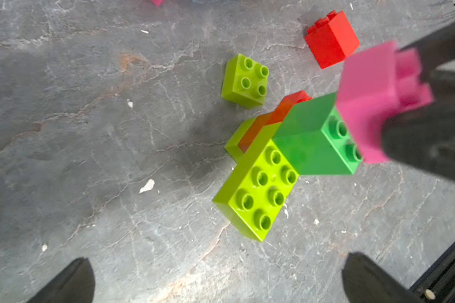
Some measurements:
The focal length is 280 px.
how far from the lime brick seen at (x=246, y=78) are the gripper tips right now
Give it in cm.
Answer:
14 centimeters
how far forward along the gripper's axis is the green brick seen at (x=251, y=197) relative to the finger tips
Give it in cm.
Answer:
6 centimeters
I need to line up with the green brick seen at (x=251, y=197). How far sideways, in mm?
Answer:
Right: 21 millimeters
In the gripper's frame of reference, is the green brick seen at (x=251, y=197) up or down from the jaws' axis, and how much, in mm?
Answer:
Down: 21 millimeters
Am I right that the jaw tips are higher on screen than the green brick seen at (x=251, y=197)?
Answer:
No
